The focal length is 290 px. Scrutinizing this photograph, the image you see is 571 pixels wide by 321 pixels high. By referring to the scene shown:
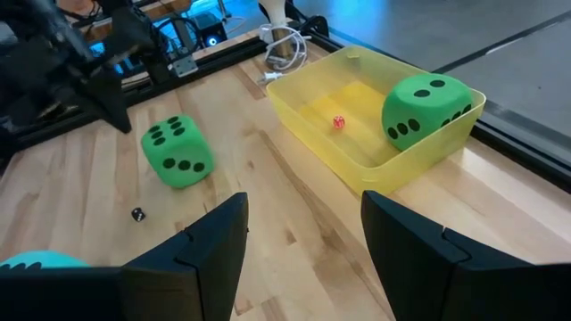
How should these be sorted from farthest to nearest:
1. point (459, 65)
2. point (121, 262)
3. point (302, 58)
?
1. point (459, 65)
2. point (302, 58)
3. point (121, 262)

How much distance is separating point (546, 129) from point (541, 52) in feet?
2.759

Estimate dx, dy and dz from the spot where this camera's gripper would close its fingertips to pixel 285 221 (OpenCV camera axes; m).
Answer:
(-0.009, 0.057, 0.244)

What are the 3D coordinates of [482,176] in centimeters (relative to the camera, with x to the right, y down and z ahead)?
(23.1, 1.9, 33.8)

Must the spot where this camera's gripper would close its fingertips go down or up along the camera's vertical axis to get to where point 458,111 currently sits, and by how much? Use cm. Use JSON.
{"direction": "up", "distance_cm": 7.3}

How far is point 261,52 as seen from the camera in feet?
2.426

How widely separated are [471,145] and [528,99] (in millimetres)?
1737

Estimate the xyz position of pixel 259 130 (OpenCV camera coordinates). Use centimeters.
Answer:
(-4.4, -4.9, 49.8)

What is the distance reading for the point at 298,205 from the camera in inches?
14.42

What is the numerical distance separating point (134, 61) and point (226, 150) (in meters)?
0.386

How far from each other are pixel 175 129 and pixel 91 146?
30.2cm

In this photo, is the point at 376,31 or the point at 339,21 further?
the point at 339,21

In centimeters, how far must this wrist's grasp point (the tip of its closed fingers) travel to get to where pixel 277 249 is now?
23.5

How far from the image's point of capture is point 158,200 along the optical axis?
1.404 ft

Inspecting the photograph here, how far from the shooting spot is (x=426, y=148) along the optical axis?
0.323 m

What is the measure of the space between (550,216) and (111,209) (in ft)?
1.795

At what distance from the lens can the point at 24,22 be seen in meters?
0.323

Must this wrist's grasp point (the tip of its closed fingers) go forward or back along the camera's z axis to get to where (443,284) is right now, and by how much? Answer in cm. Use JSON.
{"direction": "back", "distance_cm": 4.7}

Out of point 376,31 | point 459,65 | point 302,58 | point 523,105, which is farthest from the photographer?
point 376,31

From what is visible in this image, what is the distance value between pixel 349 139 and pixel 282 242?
18.8cm

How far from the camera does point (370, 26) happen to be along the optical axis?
2.871 metres

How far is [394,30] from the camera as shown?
8.818 feet

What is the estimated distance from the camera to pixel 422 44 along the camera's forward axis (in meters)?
2.389

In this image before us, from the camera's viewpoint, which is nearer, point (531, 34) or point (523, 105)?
point (523, 105)

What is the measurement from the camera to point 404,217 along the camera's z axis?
83 mm

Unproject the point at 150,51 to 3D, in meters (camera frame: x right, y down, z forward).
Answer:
(-0.296, -0.239, 0.638)

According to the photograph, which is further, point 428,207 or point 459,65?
point 459,65
